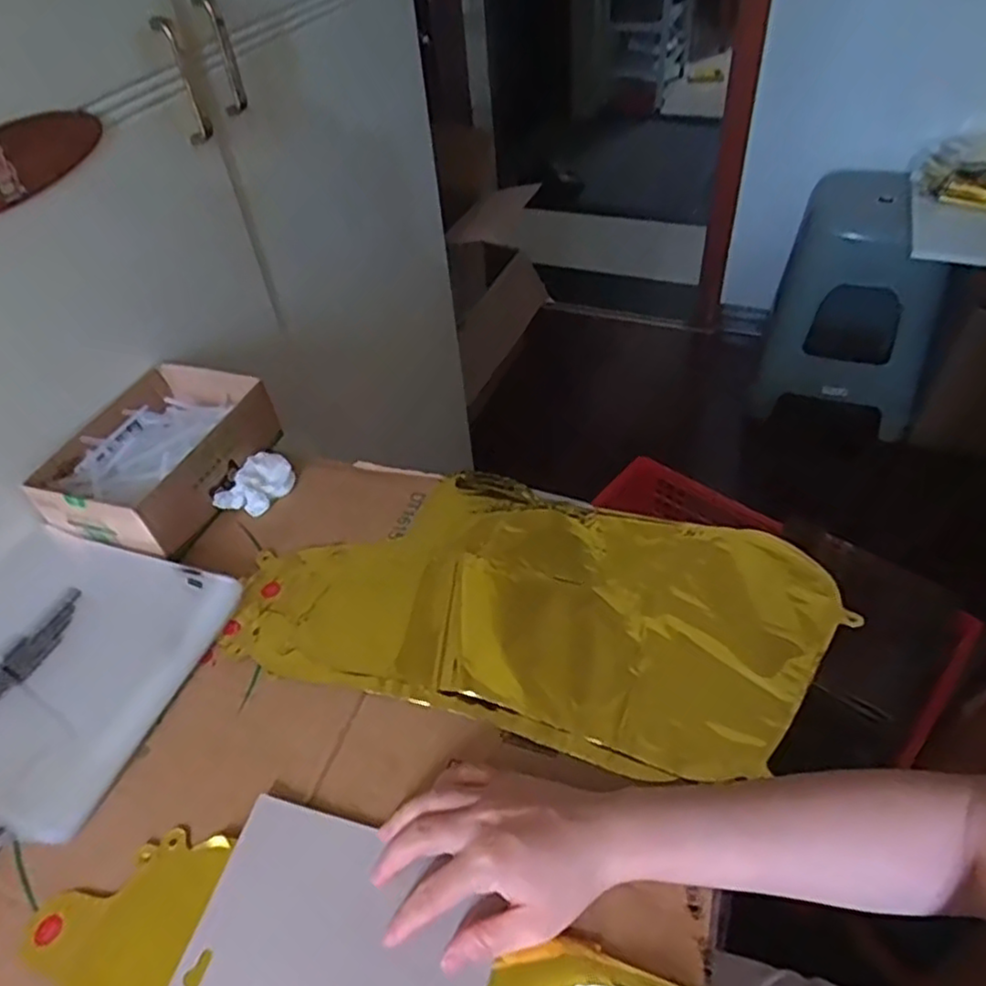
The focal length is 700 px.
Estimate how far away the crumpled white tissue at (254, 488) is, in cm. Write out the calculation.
Edge pixels: (279, 453), (222, 510)
Real size ≈ 7.3 cm
Size in pixels = √((279 − 222)² + (510 − 453)²) = 81 px
Distance = focal length × real size / size in pixels = 700 × 7.3 / 81 = 63.1 cm
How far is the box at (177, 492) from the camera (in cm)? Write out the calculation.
Edge pixels: (78, 537), (255, 377)
Real size ≈ 21.7 cm
Size in pixels = √((255 − 78)² + (537 − 377)²) = 239 px
Distance = focal length × real size / size in pixels = 700 × 21.7 / 239 = 63.6 cm
